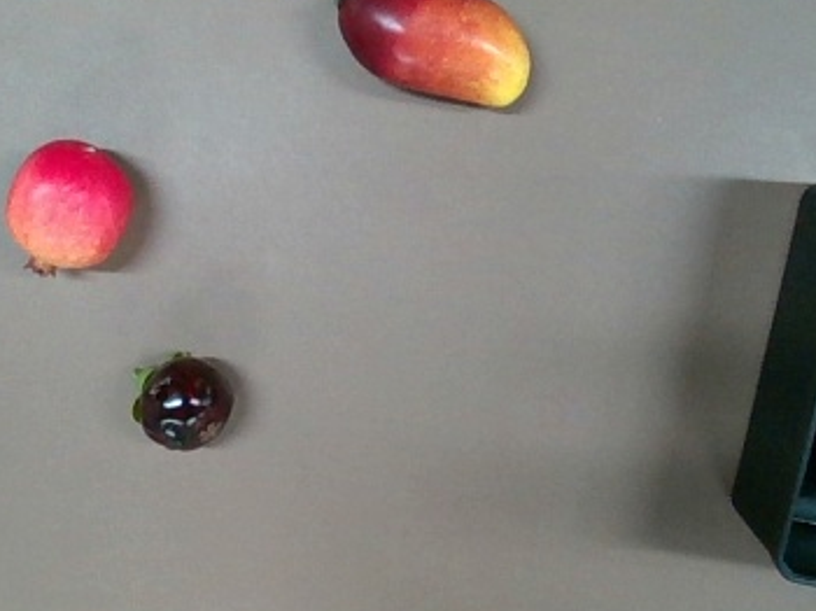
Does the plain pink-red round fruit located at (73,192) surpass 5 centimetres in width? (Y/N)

Y.

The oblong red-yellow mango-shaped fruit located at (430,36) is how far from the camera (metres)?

0.523 metres.

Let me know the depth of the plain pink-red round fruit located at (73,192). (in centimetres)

53.6 centimetres.

